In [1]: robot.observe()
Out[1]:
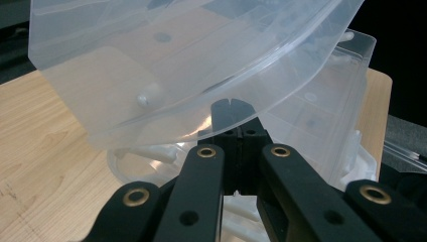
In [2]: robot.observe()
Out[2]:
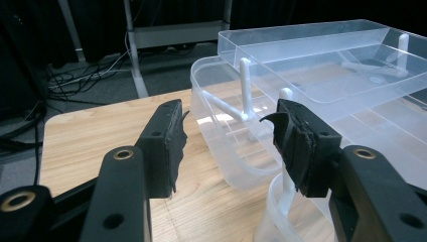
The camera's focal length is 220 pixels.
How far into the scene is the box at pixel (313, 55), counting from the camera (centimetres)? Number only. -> 28.5
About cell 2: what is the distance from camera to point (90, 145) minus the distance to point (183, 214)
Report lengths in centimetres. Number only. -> 7.7
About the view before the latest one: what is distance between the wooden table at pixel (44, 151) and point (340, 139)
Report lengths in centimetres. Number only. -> 44.6
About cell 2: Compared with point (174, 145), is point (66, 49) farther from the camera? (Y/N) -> Y
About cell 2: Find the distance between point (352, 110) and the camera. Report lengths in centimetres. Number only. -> 17.8
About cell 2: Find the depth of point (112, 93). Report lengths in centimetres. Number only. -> 157.7
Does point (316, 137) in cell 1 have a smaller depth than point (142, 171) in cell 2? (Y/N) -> N
